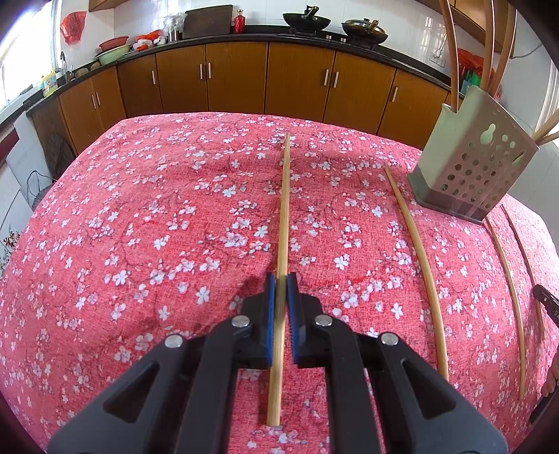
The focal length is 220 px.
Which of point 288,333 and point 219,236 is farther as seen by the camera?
point 219,236

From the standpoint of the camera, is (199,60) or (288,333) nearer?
(288,333)

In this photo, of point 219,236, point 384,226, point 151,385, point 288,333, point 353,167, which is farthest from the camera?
point 353,167

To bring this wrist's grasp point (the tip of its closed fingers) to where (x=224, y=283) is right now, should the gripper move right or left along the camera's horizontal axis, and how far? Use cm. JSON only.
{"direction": "left", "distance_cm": 3.2}

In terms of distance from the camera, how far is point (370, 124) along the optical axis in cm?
118.2

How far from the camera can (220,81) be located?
106.3cm

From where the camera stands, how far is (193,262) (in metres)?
0.131

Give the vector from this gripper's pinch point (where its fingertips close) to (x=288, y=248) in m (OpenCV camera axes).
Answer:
(0.007, -0.021, 0.014)

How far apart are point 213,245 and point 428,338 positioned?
0.164 m

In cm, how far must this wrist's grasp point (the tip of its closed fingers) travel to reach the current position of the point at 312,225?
5.3

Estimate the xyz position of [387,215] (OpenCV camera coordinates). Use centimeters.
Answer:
(9.8, -1.1, 17.4)

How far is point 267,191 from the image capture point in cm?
17.7

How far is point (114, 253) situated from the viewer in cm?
12.5

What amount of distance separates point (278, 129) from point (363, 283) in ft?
0.688

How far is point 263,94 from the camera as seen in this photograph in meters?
1.125

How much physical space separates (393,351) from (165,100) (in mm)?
1660

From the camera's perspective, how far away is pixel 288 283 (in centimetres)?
10.8

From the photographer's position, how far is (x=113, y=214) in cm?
14.6

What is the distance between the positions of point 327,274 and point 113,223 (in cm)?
17.2

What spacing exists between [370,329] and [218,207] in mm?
138

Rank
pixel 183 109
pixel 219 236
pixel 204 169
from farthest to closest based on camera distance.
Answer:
pixel 183 109 → pixel 204 169 → pixel 219 236

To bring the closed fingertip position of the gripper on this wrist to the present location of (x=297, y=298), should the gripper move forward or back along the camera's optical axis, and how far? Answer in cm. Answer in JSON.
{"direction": "back", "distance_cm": 3.7}

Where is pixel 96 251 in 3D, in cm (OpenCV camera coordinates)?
(-14.2, 1.9, 12.2)

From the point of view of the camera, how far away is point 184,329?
0.103m

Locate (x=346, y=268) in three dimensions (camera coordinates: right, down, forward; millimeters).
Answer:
(46, 27, 138)

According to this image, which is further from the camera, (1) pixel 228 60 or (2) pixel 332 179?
(1) pixel 228 60

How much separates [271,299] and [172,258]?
0.077 meters
